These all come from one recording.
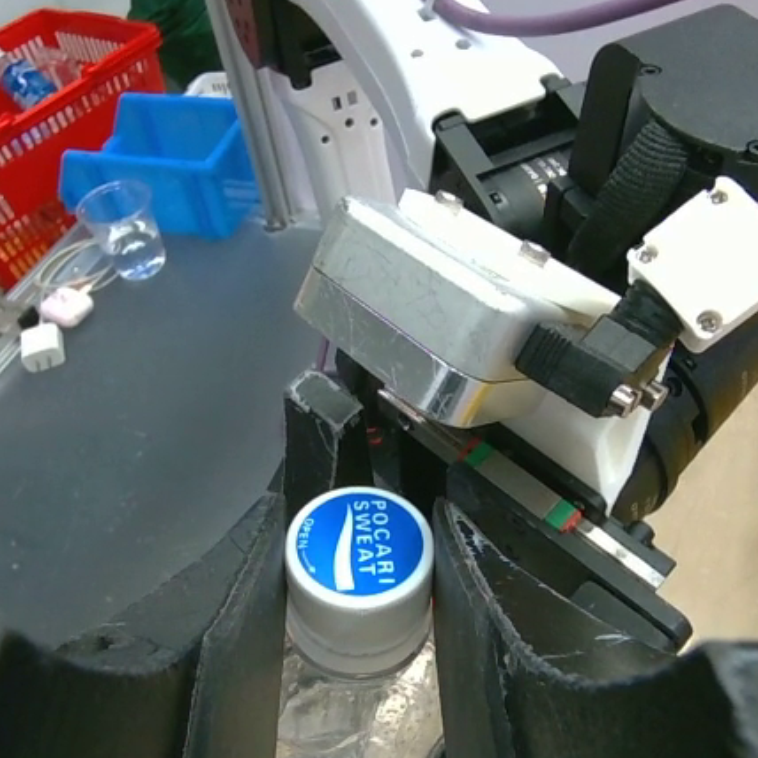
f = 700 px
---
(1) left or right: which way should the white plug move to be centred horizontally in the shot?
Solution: Right.
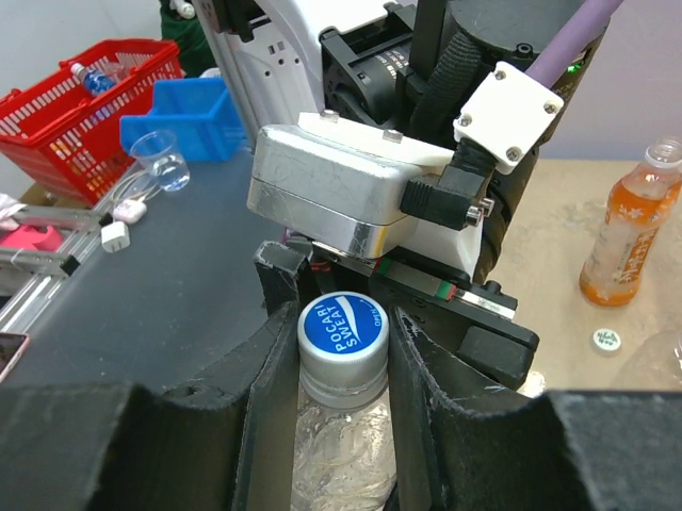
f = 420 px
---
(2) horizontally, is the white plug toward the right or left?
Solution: Left.
